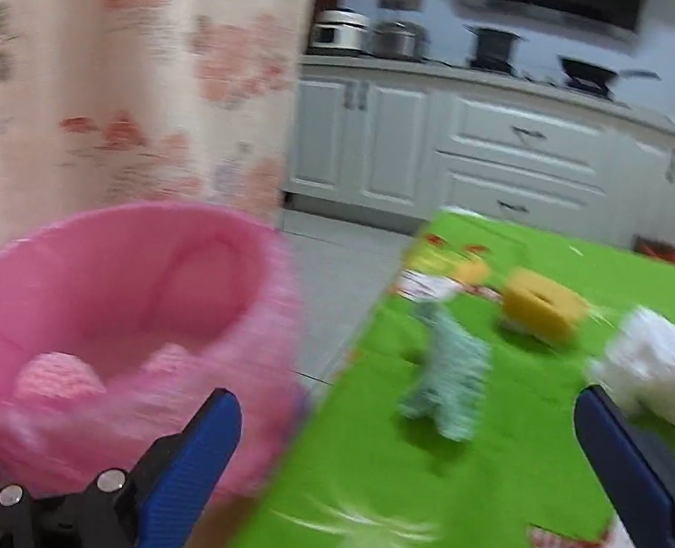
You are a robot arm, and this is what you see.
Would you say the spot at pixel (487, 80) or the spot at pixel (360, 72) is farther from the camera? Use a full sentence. Measured from the camera, the farther of the spot at pixel (487, 80) and the spot at pixel (360, 72) is the spot at pixel (360, 72).
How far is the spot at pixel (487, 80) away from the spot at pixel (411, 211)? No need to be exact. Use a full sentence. As the crow flies, the spot at pixel (487, 80) to the spot at pixel (411, 211) is 0.7 m.
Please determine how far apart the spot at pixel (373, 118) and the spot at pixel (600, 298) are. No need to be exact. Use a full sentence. The real-world distance between the spot at pixel (373, 118) and the spot at pixel (600, 298) is approximately 1.6 m.
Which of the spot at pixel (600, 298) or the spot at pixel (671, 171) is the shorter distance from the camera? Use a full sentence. Looking at the spot at pixel (600, 298) and the spot at pixel (671, 171), what sits nearer the lens is the spot at pixel (600, 298).
